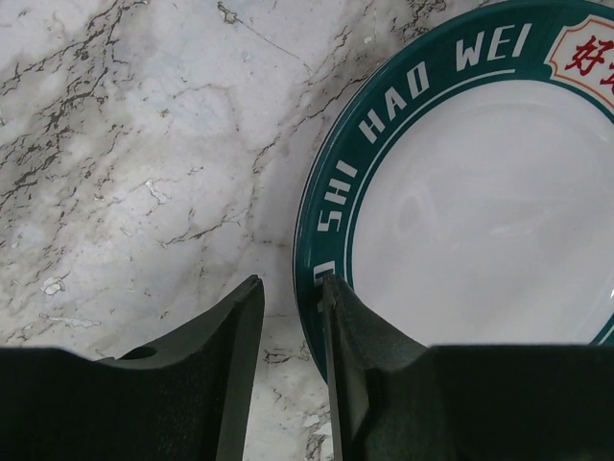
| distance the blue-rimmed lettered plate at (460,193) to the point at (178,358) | 6 inches |
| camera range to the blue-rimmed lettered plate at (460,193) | 7 inches |
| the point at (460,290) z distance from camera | 7 inches |
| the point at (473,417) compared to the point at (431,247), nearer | the point at (473,417) |
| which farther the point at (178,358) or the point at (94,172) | the point at (94,172) |
